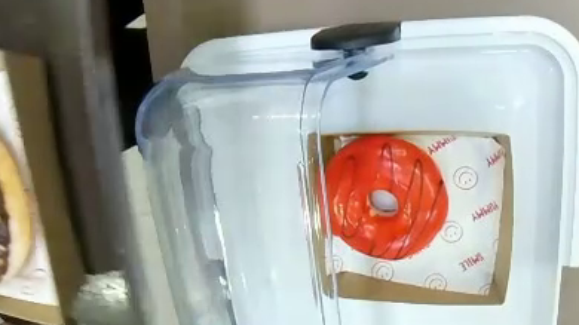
**If you start at the donut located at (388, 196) and move toward the box located at (354, 285) in the picture, do you go down or up?**
down

**Is the donut less wide than 4.8 in? (yes/no)**
Yes.

**Horizontally speaking, does the donut need to move left or right to be in the middle of the image?**
left

